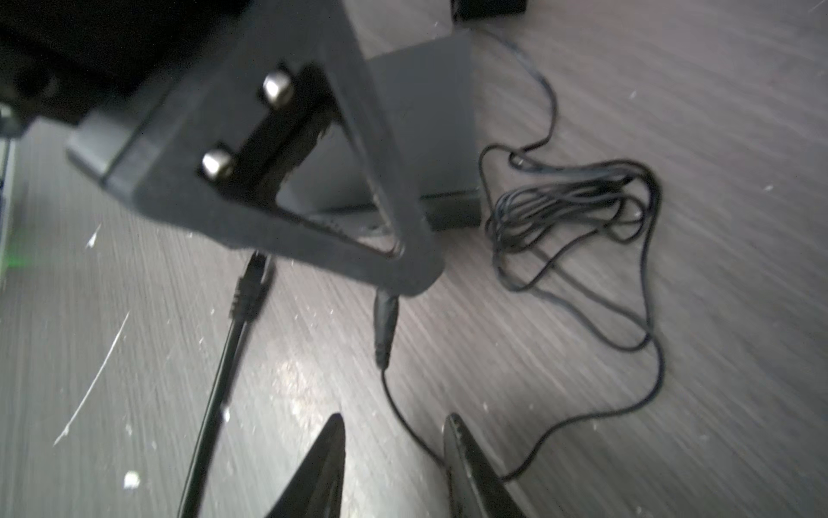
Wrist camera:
**Pulled directly away from the camera, would the switch seen at x=426, y=112 lead the way ahead of the plug seen at x=385, y=320?**
yes

**First claim: the switch seen at x=426, y=112 is nearer the camera than the plug seen at x=385, y=320. Second claim: the plug seen at x=385, y=320 is nearer the camera than the switch seen at x=426, y=112. Which is false, the second claim or the first claim?**
the first claim

**Trimming the image from the bottom edge upward, which of the switch seen at x=426, y=112 or the plug seen at x=385, y=320 stays visible longer?**
the switch

